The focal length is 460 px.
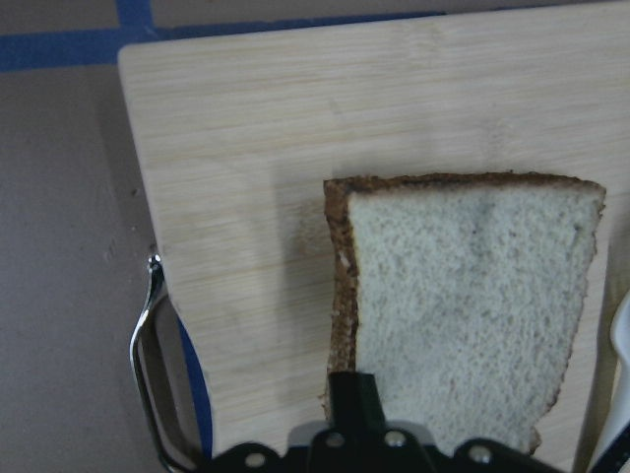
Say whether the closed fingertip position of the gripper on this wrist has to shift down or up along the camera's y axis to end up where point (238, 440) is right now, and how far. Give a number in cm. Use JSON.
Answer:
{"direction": "down", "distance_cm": 1.9}

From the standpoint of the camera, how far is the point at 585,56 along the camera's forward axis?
0.168 m

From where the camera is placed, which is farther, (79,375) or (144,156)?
(79,375)

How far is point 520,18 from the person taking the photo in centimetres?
15.8

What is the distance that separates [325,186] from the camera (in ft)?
0.495

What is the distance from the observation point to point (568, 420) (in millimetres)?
220

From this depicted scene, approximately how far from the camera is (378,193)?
141mm

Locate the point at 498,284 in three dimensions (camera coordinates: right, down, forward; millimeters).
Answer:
(64, 17, 162)

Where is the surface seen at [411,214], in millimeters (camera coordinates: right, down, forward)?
(30, -7, 145)

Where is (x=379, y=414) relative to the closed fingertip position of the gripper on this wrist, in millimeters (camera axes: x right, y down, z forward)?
(6, -8, -32)

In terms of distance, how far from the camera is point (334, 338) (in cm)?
16.2

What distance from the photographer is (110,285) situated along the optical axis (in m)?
0.159

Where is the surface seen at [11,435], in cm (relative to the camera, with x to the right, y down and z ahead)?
(-11.1, 7.2, 16.4)

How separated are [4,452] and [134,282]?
0.081 meters

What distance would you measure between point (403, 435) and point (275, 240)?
0.237 feet

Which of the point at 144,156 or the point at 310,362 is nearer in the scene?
the point at 144,156

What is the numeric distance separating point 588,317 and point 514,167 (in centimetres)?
8.5

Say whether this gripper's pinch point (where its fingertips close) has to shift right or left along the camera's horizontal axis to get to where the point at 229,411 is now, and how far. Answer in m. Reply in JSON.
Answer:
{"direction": "left", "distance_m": 0.044}

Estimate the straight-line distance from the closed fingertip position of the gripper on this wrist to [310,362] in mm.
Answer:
20

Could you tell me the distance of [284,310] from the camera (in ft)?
0.532

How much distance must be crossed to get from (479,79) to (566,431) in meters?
0.174

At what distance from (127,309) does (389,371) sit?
0.094 meters

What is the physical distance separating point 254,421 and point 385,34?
0.143m

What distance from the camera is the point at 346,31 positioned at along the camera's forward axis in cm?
14.4

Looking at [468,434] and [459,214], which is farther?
[468,434]
